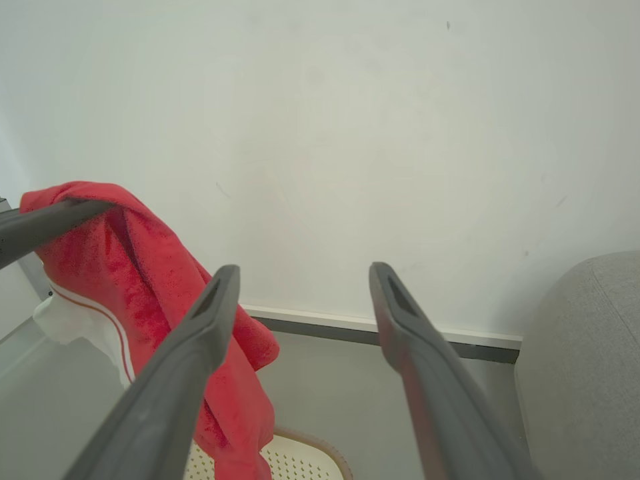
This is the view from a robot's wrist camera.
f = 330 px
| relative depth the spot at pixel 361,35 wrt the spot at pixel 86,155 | -0.24 metres |
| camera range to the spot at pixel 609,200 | 0.45 metres |
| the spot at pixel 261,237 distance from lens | 0.66 metres |
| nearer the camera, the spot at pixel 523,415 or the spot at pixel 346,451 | the spot at pixel 523,415 |
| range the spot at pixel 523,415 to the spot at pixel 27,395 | 0.97 metres |
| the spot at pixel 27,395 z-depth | 0.67 metres |
